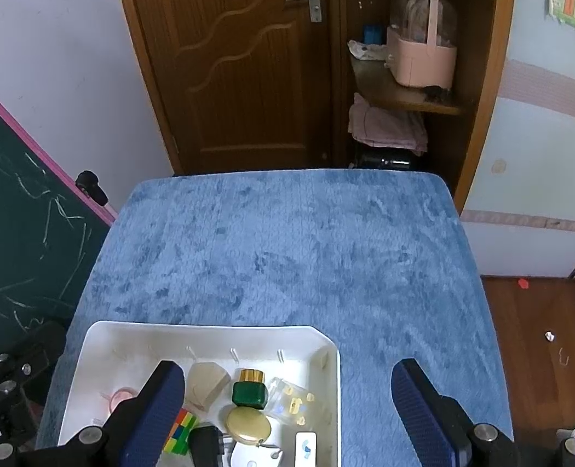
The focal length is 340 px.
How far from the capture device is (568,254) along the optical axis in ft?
3.50

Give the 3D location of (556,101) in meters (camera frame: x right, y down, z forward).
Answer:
(0.732, -0.396, 0.662)

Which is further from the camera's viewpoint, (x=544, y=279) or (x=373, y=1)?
(x=544, y=279)

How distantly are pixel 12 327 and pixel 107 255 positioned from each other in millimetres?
251

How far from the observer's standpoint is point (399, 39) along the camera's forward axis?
0.81 meters

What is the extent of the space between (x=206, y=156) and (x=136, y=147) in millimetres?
410

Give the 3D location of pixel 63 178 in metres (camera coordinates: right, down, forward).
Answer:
(-0.530, -0.148, 0.670)

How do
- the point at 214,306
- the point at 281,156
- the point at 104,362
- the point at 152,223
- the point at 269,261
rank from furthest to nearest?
the point at 281,156
the point at 152,223
the point at 269,261
the point at 214,306
the point at 104,362

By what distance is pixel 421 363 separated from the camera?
38.6cm

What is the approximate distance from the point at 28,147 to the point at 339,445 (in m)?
0.81

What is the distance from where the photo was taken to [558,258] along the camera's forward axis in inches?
43.09

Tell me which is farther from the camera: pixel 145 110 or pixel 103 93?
pixel 145 110

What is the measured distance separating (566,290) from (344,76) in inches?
54.30

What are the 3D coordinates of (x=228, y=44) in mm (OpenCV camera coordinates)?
(-245, -810, 1257)

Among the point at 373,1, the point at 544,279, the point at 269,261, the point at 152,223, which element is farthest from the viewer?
the point at 544,279

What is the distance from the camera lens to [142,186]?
0.70m

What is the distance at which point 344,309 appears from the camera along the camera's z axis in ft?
1.49

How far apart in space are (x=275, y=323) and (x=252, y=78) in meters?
1.24

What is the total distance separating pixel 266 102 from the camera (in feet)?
4.78

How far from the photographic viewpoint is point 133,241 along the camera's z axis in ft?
1.93

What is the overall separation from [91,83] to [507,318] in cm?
182.5

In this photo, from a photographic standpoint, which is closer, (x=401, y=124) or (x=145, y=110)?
(x=401, y=124)

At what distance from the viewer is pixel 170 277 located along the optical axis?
0.52m
